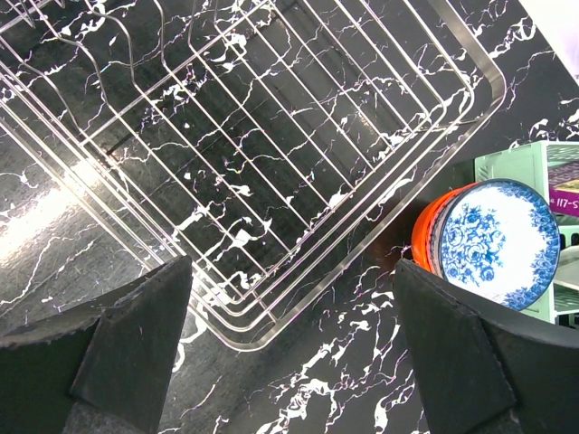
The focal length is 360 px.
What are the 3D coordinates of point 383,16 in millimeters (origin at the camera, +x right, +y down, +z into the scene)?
(101, -228, 392)

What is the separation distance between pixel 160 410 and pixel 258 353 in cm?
24.6

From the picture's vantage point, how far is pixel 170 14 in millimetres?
342

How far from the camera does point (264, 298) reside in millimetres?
357

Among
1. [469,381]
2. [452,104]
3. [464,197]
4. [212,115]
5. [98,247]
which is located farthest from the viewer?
[452,104]

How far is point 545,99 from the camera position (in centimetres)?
43.9

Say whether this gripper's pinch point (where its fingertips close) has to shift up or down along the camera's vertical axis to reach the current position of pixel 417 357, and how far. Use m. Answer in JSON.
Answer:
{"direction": "down", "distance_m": 0.027}

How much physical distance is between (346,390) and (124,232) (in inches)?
10.87

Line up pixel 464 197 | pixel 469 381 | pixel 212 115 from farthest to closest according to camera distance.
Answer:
pixel 212 115 → pixel 464 197 → pixel 469 381

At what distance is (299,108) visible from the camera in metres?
0.37

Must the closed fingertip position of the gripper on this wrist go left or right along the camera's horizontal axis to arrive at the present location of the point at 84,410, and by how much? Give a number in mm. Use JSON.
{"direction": "left", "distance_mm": 43}

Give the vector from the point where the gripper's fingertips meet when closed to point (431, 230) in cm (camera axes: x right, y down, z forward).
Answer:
(12.8, -1.1, 17.1)

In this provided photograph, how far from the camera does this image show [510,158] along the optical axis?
0.36 metres

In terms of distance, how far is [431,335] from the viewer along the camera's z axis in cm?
10.7

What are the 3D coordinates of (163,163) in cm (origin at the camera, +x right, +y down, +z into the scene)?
(-12.4, -5.5, 33.8)

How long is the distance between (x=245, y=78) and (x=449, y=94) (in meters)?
0.23

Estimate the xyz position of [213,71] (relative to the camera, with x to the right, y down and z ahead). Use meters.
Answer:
(-0.078, -0.148, 0.350)

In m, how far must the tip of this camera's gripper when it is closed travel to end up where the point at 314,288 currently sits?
0.23

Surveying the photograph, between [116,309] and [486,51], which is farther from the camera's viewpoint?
[486,51]

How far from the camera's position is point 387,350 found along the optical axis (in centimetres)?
38.4

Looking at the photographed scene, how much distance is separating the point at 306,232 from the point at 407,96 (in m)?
0.19

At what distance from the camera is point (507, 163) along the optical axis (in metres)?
0.37

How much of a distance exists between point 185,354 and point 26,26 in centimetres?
33.2

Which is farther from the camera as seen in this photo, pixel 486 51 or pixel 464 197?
pixel 486 51

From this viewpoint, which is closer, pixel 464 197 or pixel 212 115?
pixel 464 197

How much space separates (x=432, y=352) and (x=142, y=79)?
0.34m

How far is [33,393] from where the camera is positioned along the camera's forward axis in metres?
0.06
